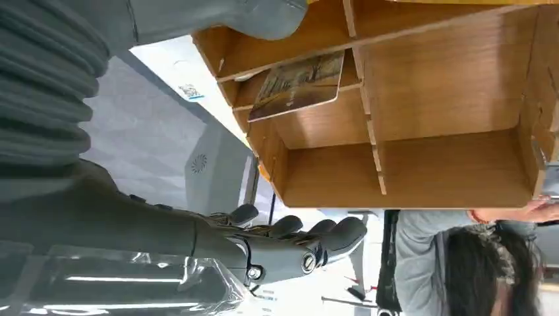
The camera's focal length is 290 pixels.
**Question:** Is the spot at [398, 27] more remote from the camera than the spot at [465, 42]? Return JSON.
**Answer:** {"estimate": false}

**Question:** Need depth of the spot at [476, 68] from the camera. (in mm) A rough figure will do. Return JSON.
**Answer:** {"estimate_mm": 195}

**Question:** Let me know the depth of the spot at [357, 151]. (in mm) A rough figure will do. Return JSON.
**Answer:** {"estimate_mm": 280}

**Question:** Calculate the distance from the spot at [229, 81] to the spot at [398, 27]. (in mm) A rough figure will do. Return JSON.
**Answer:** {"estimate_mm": 122}

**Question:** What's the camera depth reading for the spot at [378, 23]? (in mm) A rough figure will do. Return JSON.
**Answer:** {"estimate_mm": 157}

